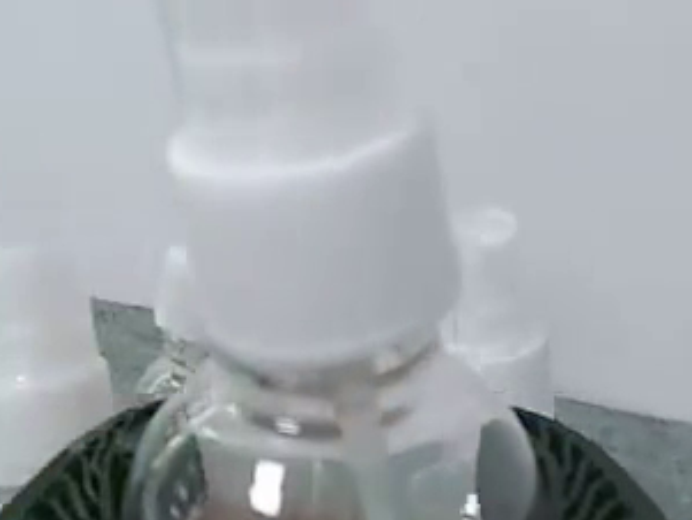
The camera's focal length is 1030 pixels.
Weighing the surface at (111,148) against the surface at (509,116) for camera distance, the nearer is the surface at (509,116).
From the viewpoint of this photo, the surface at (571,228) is 42 cm away.
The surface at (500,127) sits 42 cm from the camera.
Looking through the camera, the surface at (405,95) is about 43 cm away.
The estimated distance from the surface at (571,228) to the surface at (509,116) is 5 cm.
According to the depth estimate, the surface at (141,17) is 47 cm from the camera.
